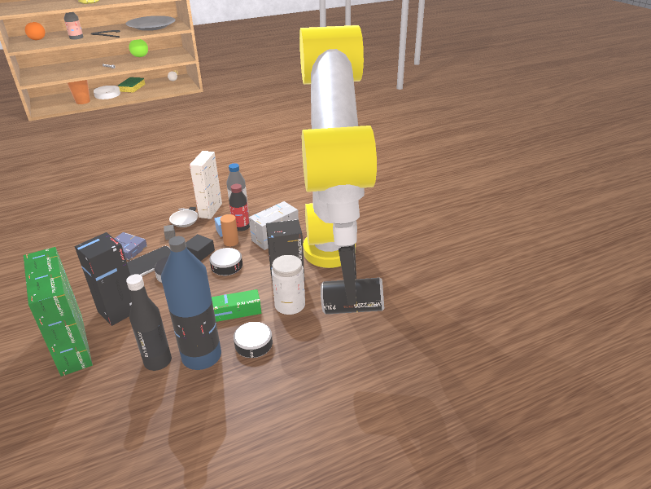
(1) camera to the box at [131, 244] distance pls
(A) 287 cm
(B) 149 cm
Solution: (B) 149 cm
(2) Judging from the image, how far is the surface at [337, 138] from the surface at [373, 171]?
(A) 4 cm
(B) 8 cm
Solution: (B) 8 cm
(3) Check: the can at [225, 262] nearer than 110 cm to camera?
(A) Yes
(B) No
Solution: (B) No
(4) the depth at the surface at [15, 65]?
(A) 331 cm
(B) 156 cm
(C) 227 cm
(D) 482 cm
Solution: (C) 227 cm
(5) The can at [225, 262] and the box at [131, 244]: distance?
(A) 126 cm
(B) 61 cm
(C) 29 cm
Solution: (C) 29 cm
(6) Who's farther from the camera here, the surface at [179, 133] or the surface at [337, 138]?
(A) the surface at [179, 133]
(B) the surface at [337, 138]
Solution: (A) the surface at [179, 133]
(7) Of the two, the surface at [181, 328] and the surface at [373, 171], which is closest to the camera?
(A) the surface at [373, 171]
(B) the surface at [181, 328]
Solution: (A) the surface at [373, 171]
